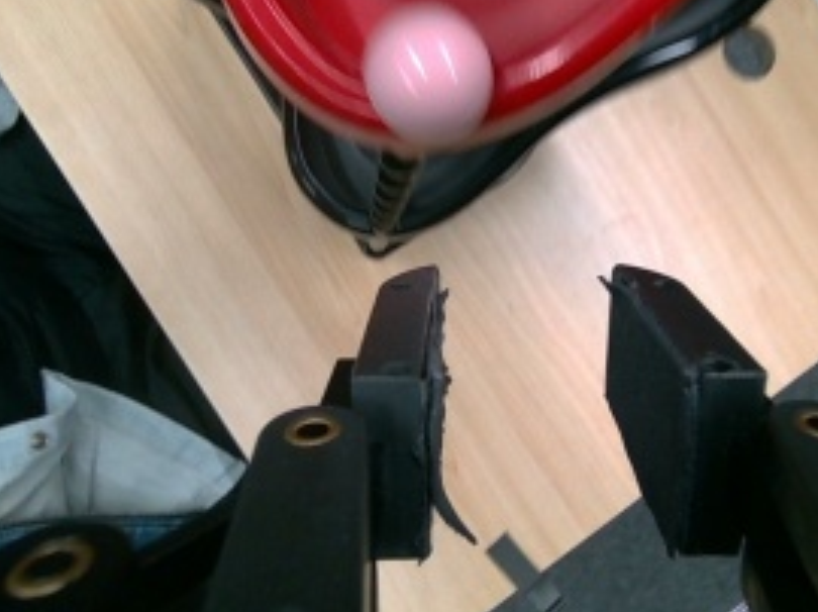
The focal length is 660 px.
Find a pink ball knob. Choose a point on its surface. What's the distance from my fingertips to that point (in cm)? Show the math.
Where the fingertips would meet: pixel (523, 310), depth ≈ 11.2 cm
Pink ball knob: pixel (428, 71), depth ≈ 15.4 cm
Forward = object depth − fingertip depth = 15.4 − 11.2 = 4.2 cm
Right of the fingertips ≈ -1.9 cm
Down from the fingertips ≈ -5.4 cm
Straight-line distance = √(forward² + right² + down²) = √(4.2² + (-1.9)² + (-5.4)²) = 7.1 cm
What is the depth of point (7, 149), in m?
0.516
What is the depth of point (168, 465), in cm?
49.8
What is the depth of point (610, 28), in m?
0.170
